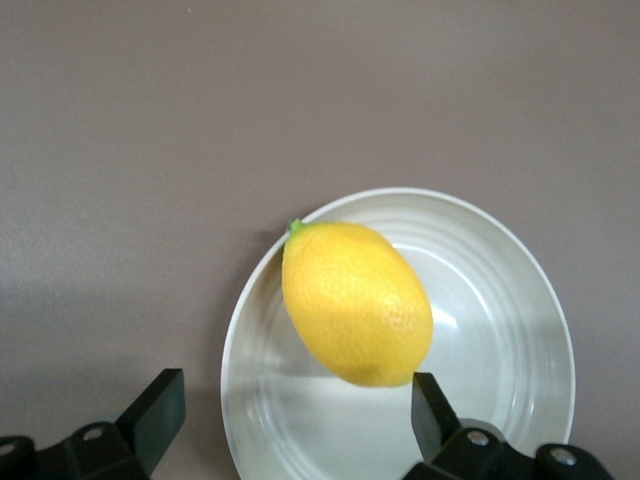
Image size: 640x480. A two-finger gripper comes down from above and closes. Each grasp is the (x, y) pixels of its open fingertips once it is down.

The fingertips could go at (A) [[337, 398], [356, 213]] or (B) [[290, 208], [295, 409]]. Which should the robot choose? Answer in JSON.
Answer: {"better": "A", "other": "slips"}

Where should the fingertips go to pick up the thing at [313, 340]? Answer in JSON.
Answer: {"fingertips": [[343, 208], [354, 404]]}

